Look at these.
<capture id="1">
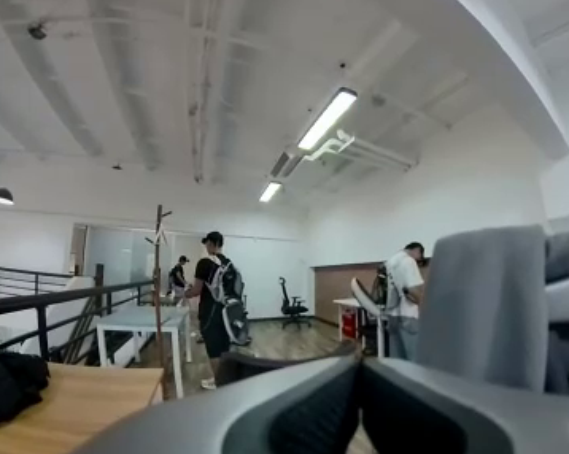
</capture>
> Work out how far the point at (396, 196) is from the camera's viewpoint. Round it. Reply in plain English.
Its depth is about 347 centimetres.
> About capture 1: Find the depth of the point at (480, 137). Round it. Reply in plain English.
Maybe 213 centimetres.
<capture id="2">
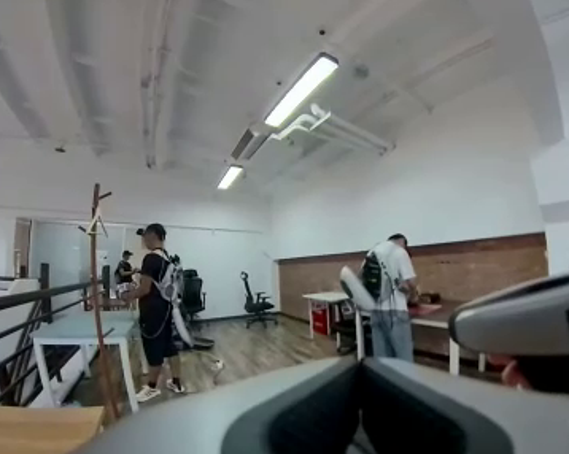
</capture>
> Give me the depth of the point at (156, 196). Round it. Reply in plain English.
About 564 centimetres.
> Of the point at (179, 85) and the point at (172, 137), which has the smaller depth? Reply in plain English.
The point at (179, 85) is closer.
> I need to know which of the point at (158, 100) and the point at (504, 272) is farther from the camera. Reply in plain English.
It would be the point at (158, 100).
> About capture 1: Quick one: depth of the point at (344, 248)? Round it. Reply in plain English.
About 480 centimetres from the camera.
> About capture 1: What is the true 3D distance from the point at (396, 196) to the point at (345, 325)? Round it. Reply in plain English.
~257 centimetres
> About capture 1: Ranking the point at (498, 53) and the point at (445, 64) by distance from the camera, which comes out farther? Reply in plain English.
The point at (445, 64) is the more distant one.
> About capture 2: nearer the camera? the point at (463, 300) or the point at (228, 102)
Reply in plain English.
That's the point at (463, 300).
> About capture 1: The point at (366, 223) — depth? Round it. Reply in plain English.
Depth: 416 centimetres.
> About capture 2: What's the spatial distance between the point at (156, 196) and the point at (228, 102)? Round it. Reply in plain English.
About 329 centimetres.
